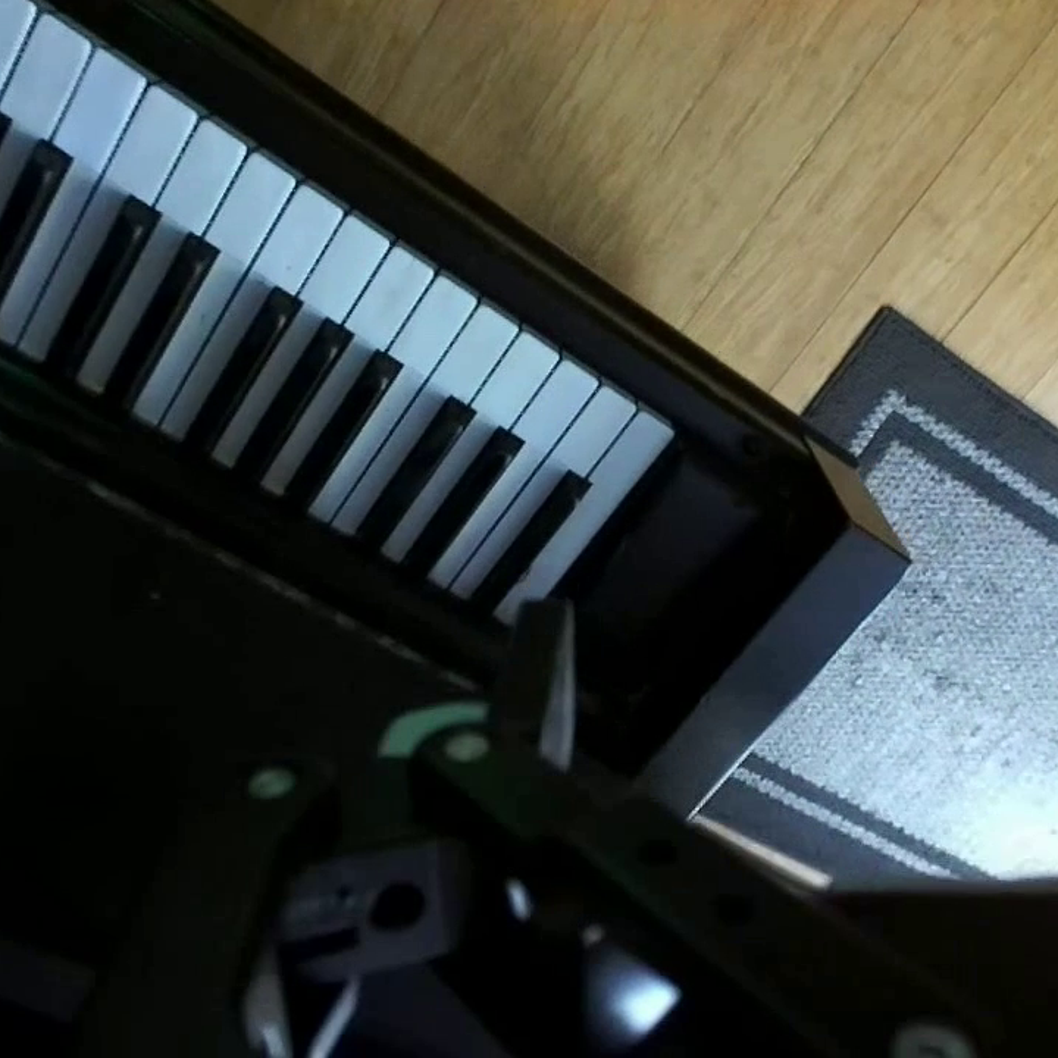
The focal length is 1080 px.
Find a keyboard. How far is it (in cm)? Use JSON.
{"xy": [291, 310], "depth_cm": 50.9}
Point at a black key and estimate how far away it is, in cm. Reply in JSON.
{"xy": [448, 423], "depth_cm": 54.0}
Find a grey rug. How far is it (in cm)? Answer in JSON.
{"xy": [951, 761], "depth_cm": 157.4}
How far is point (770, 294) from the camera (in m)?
1.327
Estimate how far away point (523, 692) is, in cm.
13.0
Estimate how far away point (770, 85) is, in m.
1.219
